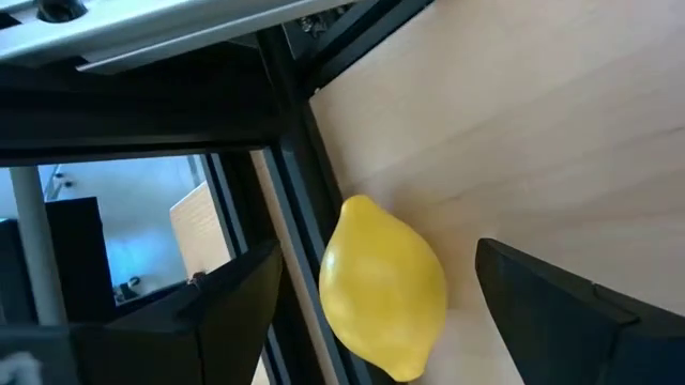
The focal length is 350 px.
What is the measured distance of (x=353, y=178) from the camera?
146mm

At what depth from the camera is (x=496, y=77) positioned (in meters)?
0.102

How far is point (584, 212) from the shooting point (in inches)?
3.70

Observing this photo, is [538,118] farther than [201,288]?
Yes

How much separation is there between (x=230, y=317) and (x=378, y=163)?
84mm

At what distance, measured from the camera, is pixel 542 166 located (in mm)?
99

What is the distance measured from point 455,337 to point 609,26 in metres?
0.107

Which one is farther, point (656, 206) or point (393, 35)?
point (393, 35)

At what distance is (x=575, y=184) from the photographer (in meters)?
0.094

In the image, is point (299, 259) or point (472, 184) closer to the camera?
point (472, 184)

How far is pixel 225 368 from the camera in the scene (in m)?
0.069

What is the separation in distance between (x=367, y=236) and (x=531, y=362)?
2.40 inches

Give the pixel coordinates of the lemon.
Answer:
(382,288)

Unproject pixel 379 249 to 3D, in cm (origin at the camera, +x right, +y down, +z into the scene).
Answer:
(1.2, 1.9, 12.1)

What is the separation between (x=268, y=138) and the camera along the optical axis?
0.520ft

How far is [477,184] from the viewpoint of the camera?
0.112 m

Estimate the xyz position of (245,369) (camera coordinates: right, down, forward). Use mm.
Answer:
(-23, 40, 79)

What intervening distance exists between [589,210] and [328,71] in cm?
10.3
